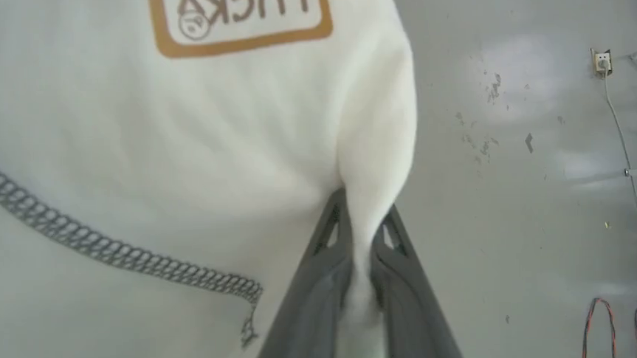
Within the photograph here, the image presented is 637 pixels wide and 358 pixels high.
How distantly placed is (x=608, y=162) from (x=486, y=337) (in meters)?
0.97

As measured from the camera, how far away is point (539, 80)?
107.3 centimetres

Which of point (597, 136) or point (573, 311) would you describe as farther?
point (597, 136)

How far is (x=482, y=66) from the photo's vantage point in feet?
3.02

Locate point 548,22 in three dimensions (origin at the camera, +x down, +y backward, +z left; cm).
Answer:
(-53.5, -116.0, -78.8)

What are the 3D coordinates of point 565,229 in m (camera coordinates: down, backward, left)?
(0.157, -1.052, -0.753)

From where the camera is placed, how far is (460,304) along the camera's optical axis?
77.1 cm

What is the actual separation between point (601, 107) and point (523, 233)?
807mm

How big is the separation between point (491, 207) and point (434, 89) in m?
0.32

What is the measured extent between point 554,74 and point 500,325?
32.70 inches

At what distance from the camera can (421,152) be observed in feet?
2.50

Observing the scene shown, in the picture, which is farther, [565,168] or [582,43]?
[582,43]

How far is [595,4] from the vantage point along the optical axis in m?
1.41

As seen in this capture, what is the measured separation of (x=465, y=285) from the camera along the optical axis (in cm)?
78.6

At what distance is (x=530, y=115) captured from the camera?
1.02m

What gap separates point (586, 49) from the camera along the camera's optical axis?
130.6 cm
